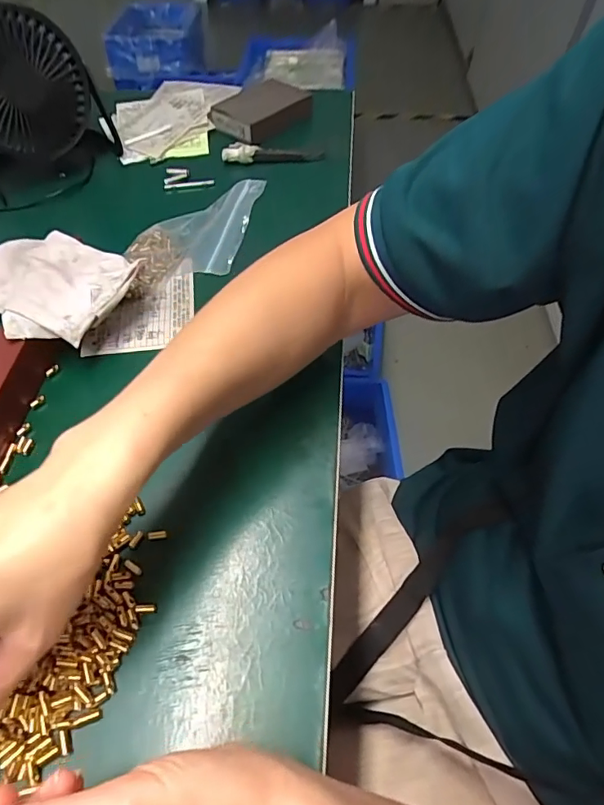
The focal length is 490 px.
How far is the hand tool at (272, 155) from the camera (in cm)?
53.6
